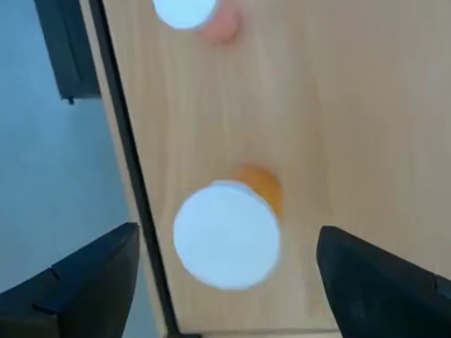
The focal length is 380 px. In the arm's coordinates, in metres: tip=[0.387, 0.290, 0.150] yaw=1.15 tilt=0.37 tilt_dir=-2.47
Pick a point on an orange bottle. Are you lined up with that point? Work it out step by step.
Orange bottle: pixel (230, 231)
Going straight down, the gripper lands at: (255, 209)
Offset right in the image ~ -0.010 m
Offset up in the image ~ -0.010 m
Image right, in the arm's axes = (cos(yaw), sin(yaw)) = (cos(1.15), sin(1.15)) = (0.408, 0.913)
Image up, in the arm's axes = (-sin(yaw), cos(yaw)) = (-0.913, 0.408)
Move = offset right * image right + offset up * image up = -0.010 * (0.408, 0.913) + (-0.010) * (-0.913, 0.408) = (0.005, -0.013) m
Target = tip + move = (0.387, 0.290) + (0.005, -0.013) = (0.392, 0.277) m
Length of the move = sqrt(0.005**2 + (-0.013)**2) = 0.014 m
Lined up (within 0.02 m)? 0.014 < 0.02, so yes
